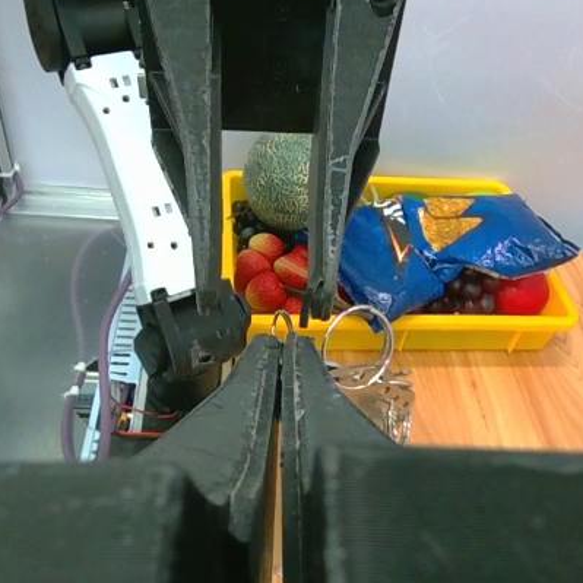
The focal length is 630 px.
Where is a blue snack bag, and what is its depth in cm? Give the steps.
Pixel: (481, 233)
Edges: (413, 240), (558, 234)
Size in the image = √((558 − 413)² + (240 − 234)²) = 145 px
Actual size ≈ 14.4 cm
Depth = focal length × actual size ÷ size in the image = 630 × 14.4 ÷ 145 = 62.6 cm
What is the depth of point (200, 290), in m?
0.155
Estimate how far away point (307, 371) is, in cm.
11.6
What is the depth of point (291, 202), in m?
0.668
